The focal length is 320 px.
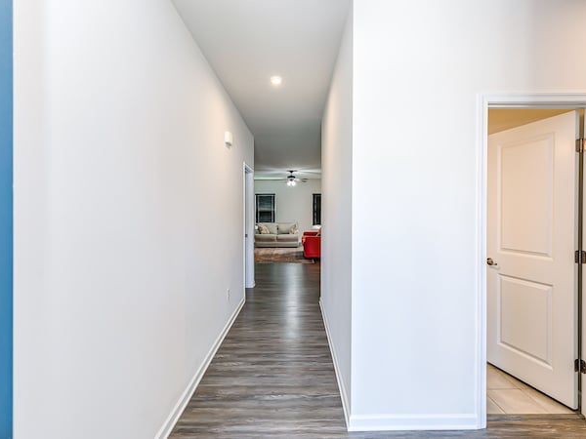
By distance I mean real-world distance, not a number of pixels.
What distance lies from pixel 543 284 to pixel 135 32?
9.59ft

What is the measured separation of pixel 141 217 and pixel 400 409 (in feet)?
6.00

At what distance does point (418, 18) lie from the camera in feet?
6.08

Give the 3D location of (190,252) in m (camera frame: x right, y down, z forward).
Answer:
(-0.74, 0.24, 2.26)

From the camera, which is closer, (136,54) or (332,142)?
(136,54)

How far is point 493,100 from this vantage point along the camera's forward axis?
74.0 inches

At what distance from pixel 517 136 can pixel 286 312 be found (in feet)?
10.0

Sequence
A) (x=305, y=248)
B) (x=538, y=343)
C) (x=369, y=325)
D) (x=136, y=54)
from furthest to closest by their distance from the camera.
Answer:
(x=305, y=248) > (x=538, y=343) > (x=369, y=325) > (x=136, y=54)

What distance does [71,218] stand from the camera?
107 cm

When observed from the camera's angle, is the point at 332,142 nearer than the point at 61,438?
No

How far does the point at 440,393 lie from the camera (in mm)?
1892

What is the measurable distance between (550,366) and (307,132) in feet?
13.6

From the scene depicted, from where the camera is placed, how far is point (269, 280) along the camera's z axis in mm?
6073

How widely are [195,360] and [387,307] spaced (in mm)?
1461

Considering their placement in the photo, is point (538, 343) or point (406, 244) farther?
point (538, 343)

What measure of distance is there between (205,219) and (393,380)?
1805 millimetres

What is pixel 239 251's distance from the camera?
4.36 metres

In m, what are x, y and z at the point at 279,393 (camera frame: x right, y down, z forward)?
(-0.09, 1.23, 2.23)

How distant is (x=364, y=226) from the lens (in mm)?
1879

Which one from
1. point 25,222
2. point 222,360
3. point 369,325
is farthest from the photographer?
point 222,360

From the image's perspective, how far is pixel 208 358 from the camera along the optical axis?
2.66 m

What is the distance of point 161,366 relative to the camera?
177 cm

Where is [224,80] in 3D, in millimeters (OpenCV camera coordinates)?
(-681, -1373, 3109)
